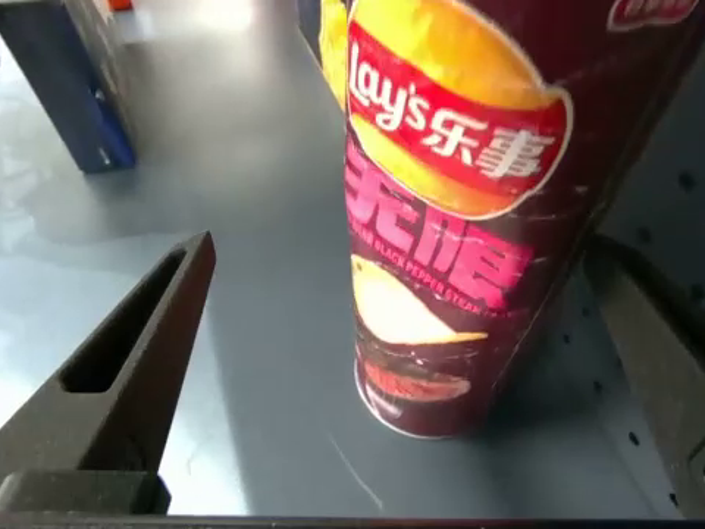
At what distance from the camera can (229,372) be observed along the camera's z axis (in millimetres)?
235

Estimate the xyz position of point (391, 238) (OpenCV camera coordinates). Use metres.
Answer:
(0.009, -0.006, 0.111)

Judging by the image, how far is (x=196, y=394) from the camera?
8.97 inches

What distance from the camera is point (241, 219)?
0.284 metres

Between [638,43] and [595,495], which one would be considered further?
[595,495]

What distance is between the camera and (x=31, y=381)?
0.748 feet

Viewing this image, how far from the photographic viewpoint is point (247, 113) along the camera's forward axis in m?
0.339

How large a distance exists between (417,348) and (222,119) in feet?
0.845

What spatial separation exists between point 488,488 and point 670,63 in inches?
7.26

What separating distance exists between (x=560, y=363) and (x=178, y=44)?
0.371m

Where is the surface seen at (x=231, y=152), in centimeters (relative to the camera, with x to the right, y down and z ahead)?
(-7.9, -7.4, 31.7)

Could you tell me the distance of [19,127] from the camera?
332 millimetres

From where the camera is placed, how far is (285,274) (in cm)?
26.5

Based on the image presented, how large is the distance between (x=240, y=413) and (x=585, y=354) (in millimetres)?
161

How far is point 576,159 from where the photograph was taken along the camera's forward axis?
80mm

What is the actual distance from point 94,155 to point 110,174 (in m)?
0.015

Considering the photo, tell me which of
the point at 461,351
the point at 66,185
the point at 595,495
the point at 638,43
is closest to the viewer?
the point at 638,43

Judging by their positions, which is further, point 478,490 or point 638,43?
point 478,490

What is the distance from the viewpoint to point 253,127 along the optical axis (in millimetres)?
330

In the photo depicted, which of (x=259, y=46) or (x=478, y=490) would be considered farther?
(x=259, y=46)

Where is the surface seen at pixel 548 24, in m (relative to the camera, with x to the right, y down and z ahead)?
(0.026, -0.032, 0.062)

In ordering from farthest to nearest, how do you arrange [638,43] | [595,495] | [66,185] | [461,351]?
[66,185]
[595,495]
[461,351]
[638,43]

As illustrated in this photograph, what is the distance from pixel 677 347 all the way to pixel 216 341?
0.204 m
